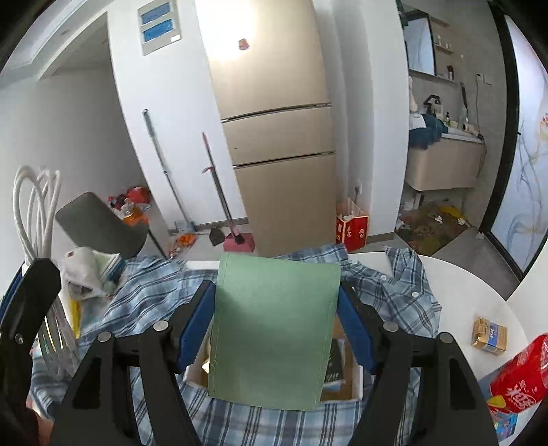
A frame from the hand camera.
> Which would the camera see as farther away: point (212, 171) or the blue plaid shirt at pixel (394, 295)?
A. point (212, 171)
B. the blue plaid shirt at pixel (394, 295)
A.
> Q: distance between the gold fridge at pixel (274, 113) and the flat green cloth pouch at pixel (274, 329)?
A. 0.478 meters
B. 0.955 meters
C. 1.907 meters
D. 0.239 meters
B.
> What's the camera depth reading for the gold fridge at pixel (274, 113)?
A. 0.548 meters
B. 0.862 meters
B.
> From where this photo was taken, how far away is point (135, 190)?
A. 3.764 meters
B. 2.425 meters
B.
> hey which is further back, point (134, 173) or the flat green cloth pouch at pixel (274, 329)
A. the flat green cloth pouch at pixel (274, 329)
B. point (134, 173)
B.
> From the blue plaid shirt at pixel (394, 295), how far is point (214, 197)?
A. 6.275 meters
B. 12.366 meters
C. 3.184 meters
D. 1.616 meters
D.
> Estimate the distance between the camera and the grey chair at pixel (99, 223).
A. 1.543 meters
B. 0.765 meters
B.
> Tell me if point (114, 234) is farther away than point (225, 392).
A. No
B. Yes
B.
